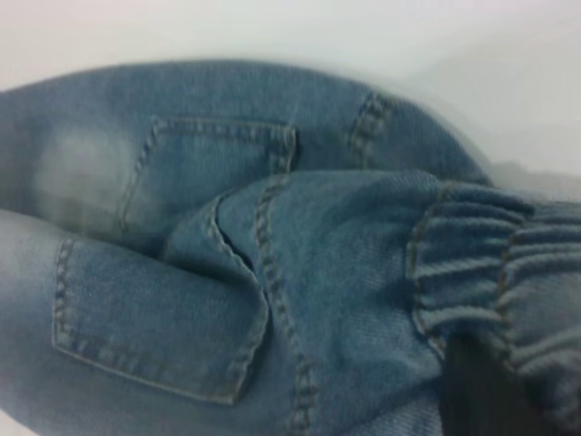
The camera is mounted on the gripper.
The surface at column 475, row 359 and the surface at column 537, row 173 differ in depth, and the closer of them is the surface at column 475, row 359.
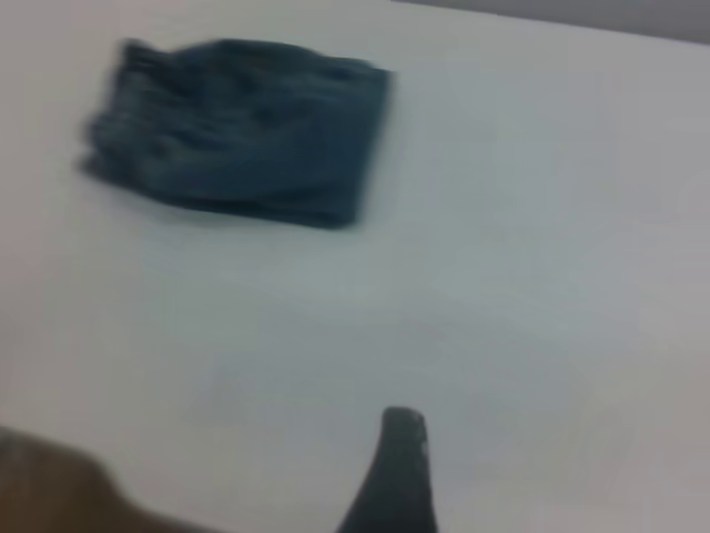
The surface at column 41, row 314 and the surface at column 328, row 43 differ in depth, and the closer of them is the surface at column 41, row 314.
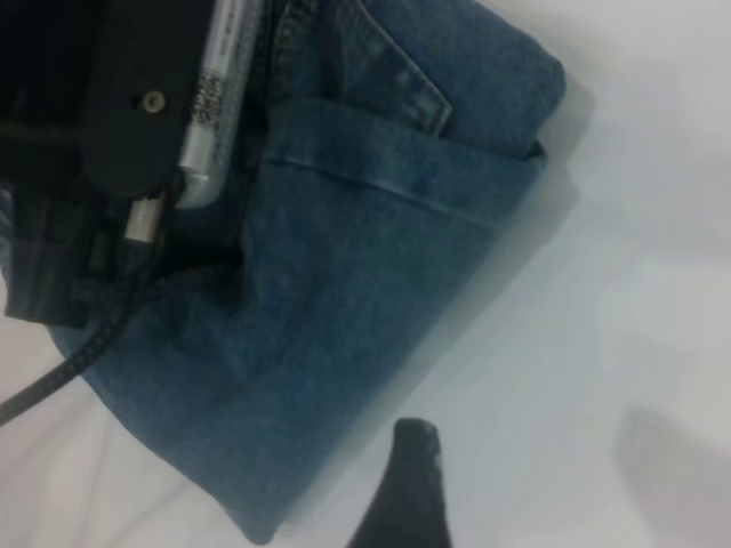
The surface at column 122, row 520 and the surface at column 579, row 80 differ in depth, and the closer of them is the surface at column 579, row 80.
